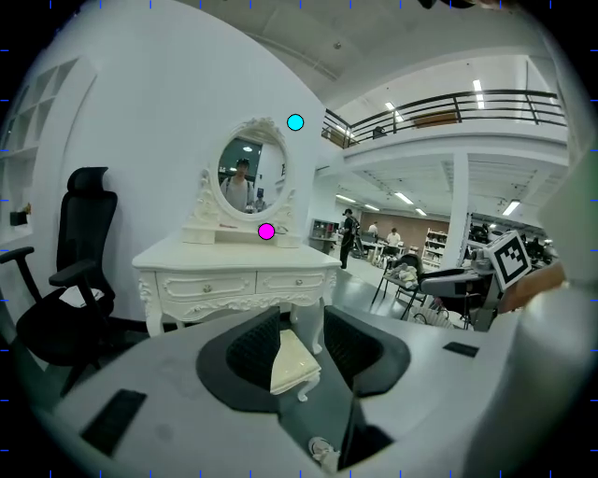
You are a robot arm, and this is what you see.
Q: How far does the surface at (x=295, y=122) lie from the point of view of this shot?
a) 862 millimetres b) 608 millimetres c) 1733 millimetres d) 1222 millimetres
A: a
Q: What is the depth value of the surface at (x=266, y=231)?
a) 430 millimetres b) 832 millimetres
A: b
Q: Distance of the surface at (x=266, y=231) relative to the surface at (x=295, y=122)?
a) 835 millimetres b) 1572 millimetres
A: a
